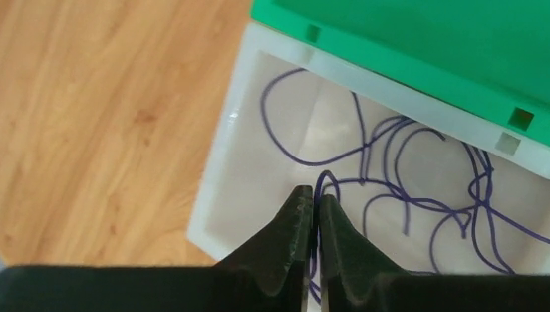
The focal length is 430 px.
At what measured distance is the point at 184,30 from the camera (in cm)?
32.4

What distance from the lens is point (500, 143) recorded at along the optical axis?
0.14 m

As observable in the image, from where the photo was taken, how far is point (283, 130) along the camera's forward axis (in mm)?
241

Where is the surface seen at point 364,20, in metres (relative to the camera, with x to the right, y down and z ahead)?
(0.051, -0.078, 0.241)

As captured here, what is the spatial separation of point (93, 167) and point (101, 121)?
0.05 metres

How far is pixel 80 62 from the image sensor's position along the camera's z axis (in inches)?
15.57

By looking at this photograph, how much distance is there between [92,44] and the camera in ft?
1.26

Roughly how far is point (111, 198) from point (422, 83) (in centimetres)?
31.9

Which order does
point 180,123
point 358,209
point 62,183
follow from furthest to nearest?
1. point 62,183
2. point 180,123
3. point 358,209

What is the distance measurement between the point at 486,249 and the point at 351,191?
0.270ft

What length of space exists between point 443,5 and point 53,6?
35.1 centimetres

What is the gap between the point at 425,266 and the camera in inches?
9.54

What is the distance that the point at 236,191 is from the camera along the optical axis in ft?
0.78

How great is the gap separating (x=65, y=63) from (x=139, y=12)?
0.11 metres

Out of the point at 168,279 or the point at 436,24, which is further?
the point at 436,24

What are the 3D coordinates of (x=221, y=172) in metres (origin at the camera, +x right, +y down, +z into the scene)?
(-0.027, 0.009, 0.225)

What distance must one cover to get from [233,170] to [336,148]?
0.07m

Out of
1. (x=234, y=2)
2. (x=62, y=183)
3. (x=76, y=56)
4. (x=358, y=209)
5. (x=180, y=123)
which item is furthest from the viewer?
(x=62, y=183)

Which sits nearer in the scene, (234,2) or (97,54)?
(234,2)

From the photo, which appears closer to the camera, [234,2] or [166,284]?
[166,284]

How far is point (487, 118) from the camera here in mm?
146

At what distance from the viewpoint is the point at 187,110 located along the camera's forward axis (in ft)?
1.09

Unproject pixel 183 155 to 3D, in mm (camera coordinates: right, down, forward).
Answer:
(-69, -1, 341)
